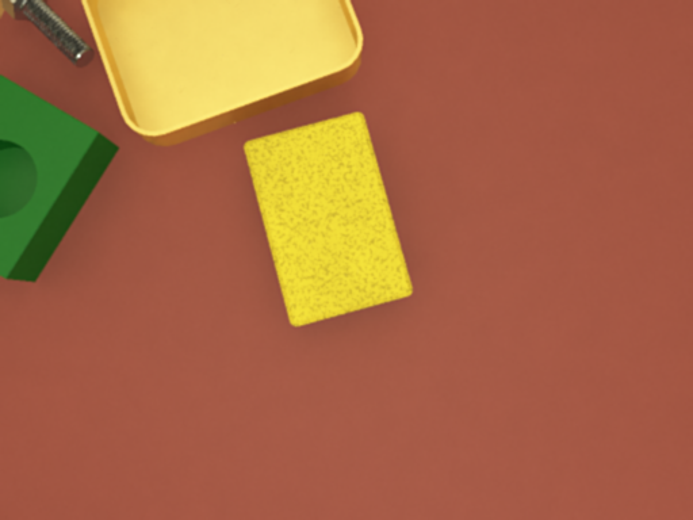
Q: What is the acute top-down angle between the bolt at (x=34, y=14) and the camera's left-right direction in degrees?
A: 45 deg
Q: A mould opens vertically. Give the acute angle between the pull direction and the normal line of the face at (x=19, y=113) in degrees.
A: 0 deg
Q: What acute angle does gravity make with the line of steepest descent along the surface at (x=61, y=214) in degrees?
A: 0 deg
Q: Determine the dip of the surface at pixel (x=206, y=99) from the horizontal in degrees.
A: 0 deg
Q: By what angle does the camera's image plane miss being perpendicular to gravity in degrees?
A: 5 deg
